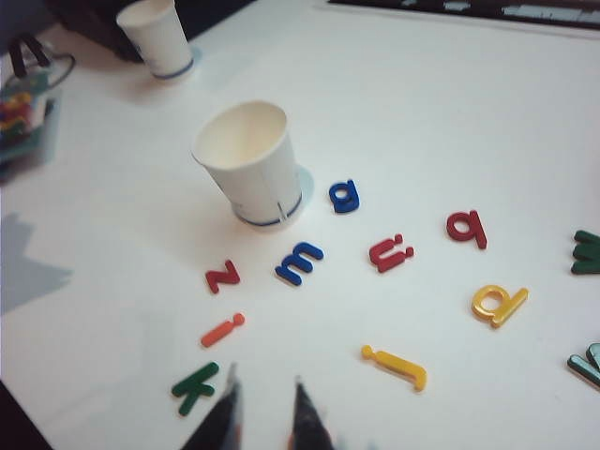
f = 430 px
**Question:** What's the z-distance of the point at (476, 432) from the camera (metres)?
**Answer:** Approximately 0.224 m

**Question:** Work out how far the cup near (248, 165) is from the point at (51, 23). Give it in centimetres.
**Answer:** Approximately 77.8 cm

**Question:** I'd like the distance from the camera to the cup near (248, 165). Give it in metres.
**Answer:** Approximately 0.277 m

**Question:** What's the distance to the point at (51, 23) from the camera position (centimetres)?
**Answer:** Approximately 81.3 cm

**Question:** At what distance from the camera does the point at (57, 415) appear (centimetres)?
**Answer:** Approximately 28.3 cm

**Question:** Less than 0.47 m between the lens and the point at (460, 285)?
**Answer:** Yes

